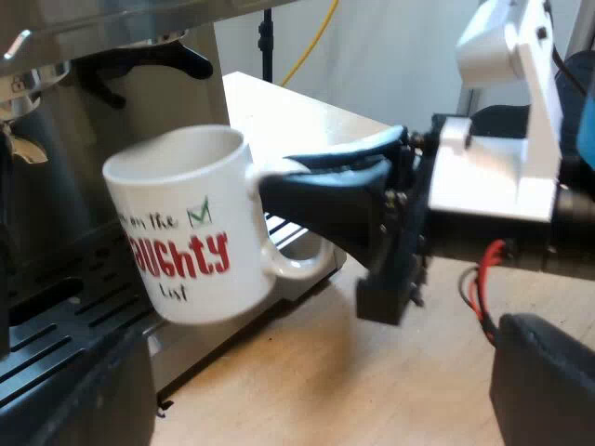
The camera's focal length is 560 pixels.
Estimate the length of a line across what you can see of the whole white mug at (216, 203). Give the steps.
Real span ≈ 11.2 cm
Edges: (188, 127), (255, 305)
Apparent span = √((255 - 188)² + (305 - 127)²) = 190 px
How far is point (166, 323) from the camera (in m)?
0.350
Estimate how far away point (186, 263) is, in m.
0.292
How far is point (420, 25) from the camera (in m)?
1.278
